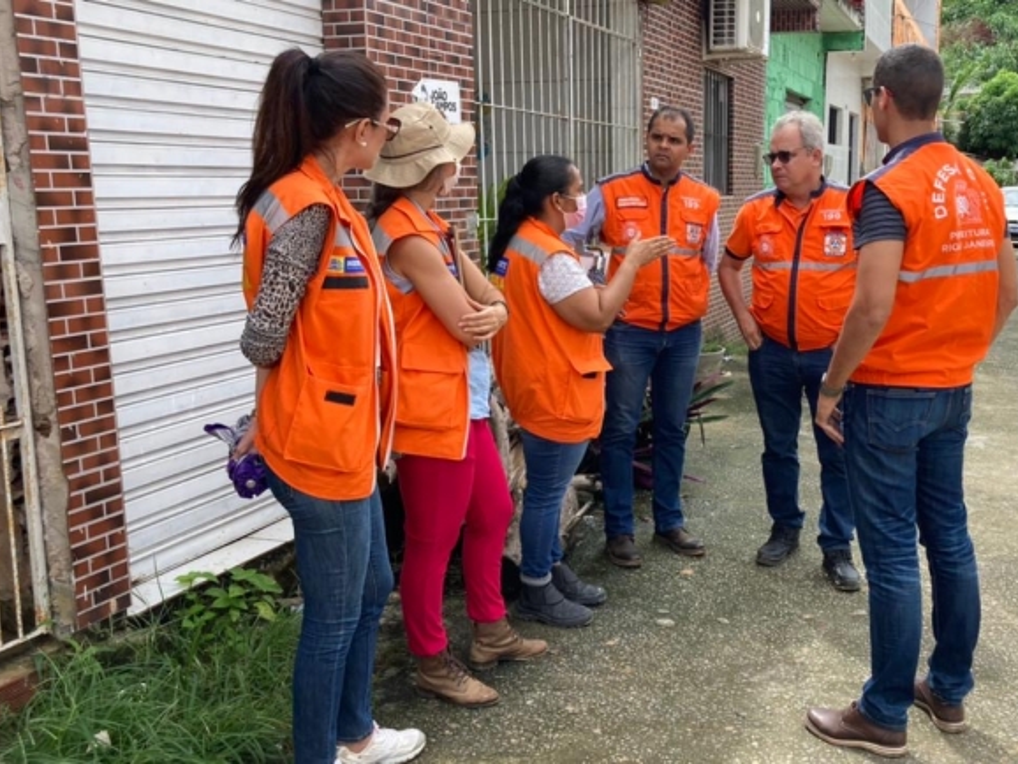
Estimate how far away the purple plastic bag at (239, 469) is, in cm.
247.3
